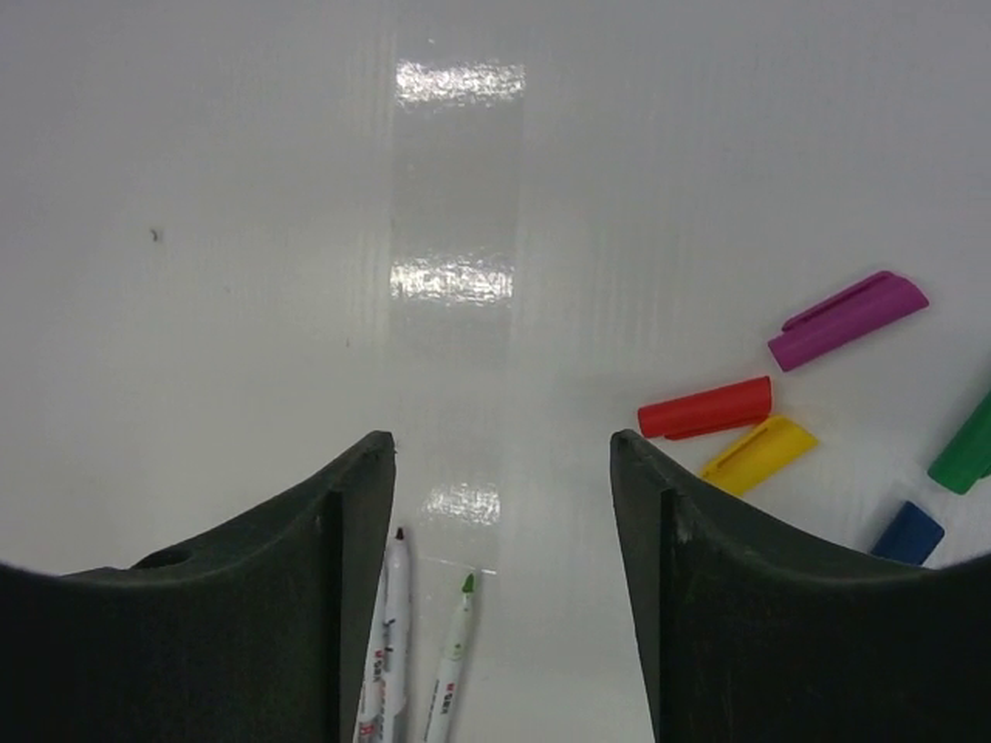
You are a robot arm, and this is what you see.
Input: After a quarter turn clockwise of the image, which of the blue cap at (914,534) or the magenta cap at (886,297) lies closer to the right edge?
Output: the magenta cap
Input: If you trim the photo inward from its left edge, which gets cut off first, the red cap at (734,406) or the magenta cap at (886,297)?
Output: the red cap
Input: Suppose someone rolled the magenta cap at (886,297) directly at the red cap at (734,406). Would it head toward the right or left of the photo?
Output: left
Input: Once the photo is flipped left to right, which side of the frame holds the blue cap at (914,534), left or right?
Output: left
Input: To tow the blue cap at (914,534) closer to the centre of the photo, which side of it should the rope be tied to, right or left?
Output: left
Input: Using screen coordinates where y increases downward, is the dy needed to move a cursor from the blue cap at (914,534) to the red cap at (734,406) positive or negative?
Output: negative
